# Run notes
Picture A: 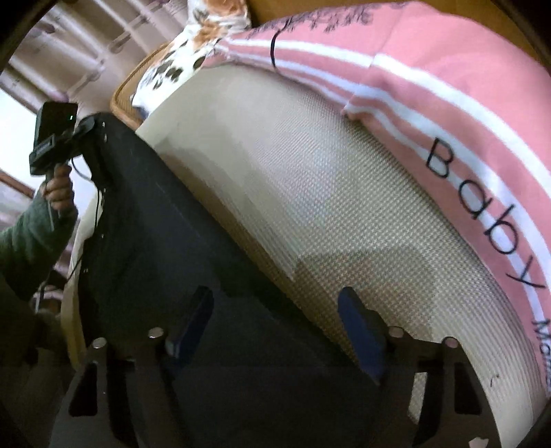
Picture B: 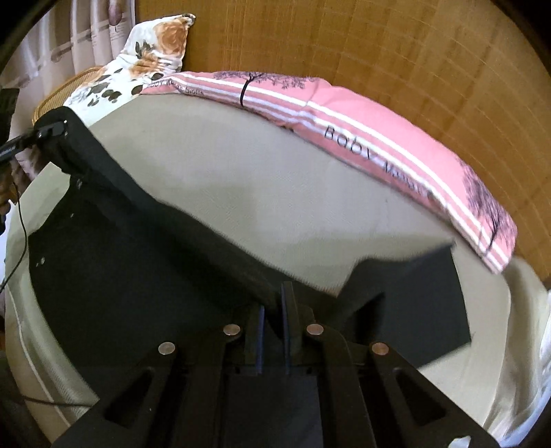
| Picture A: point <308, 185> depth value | 5.9 inches |
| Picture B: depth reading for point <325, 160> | 13.5 inches |
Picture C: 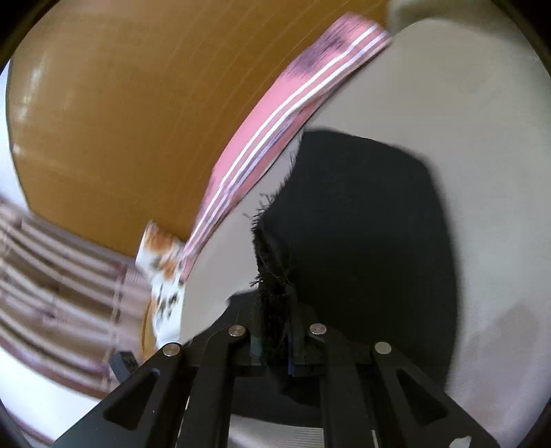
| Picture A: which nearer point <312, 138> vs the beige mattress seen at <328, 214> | the beige mattress seen at <328, 214> |
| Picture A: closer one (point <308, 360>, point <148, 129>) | point <308, 360> |
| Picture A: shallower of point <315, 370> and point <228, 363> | point <315, 370> |
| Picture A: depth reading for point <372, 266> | 4.5 inches |
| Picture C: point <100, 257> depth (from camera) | 39.5 inches |
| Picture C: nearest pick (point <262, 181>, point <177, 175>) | point <262, 181> |
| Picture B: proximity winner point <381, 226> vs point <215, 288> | point <215, 288> |
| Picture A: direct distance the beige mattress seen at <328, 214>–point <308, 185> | 1.1 inches |
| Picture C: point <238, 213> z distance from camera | 23.6 inches |
